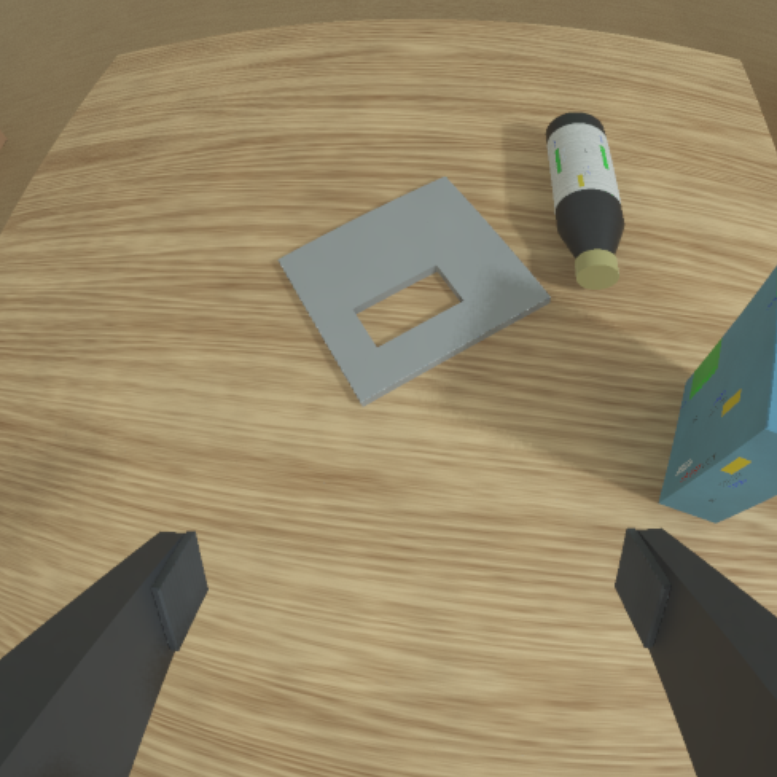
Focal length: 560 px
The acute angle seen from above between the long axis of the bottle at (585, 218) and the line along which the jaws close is 86°.
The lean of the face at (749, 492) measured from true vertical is 0°.
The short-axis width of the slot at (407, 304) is 4 cm.
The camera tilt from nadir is 25°.
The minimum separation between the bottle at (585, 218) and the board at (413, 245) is 2 cm.
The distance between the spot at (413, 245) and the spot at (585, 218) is 13 cm.
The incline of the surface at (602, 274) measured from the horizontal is 90°.
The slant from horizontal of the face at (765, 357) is 90°.
